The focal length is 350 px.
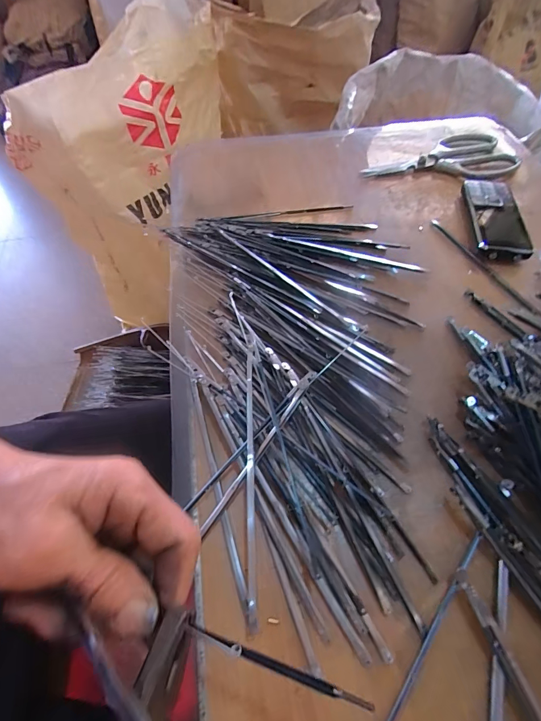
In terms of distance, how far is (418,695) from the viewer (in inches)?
7.35

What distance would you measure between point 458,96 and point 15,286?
1.434m

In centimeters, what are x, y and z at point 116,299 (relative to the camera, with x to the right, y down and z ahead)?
(-44.3, -17.6, 101.9)

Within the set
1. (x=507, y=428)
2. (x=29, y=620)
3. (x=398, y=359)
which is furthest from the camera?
(x=398, y=359)

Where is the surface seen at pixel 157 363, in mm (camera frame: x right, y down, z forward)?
(-301, 8, 945)

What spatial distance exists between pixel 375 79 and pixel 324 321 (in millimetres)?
666

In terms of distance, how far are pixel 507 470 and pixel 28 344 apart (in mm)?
1409

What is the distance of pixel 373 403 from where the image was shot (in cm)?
27.4

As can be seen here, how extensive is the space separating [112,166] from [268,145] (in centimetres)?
32.4

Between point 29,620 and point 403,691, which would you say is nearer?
point 29,620

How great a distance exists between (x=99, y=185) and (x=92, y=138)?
72 mm

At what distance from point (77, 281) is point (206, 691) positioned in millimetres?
1293

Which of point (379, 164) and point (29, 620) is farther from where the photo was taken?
point (379, 164)

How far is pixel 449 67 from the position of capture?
27.86 inches

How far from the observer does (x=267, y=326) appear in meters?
0.314

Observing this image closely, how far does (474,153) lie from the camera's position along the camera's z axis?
47.3cm

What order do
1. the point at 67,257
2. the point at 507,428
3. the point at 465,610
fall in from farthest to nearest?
the point at 67,257 → the point at 507,428 → the point at 465,610

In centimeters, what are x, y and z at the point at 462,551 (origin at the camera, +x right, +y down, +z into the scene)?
(12.1, 12.1, 22.3)

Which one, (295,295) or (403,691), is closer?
(403,691)

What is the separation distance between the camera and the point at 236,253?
36.1cm

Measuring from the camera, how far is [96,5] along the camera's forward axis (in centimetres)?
148.4

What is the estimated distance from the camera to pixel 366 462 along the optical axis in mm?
254

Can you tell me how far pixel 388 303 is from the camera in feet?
1.095
